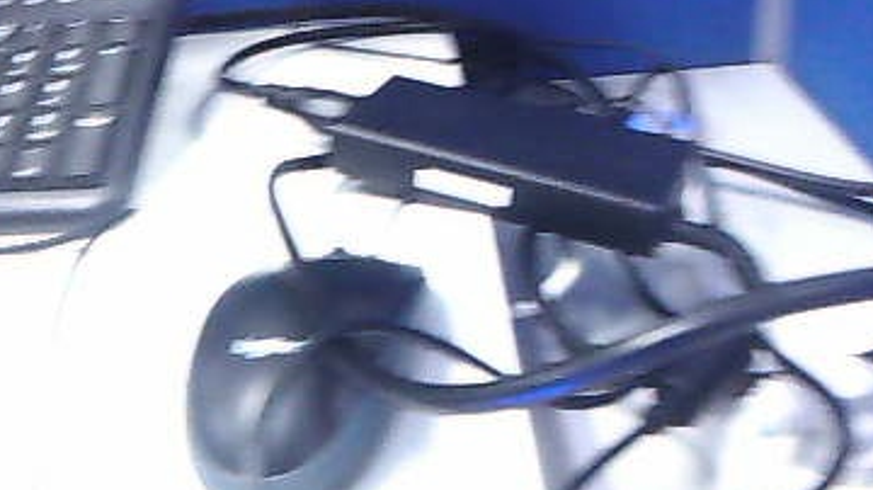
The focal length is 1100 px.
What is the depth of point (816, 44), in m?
0.62
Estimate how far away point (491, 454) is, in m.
0.28
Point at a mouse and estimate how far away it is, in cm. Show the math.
Location: (277, 464)
Opposite edges: (192, 362), (392, 410)
Span in the image = sqrt((392 - 192)^2 + (410 - 362)^2) = 206 px
True span: about 5.3 cm
Distance from the camera = focal length * true span / span in the image = 1100 * 5.3 / 206 = 28.3 cm
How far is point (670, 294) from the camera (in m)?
0.45
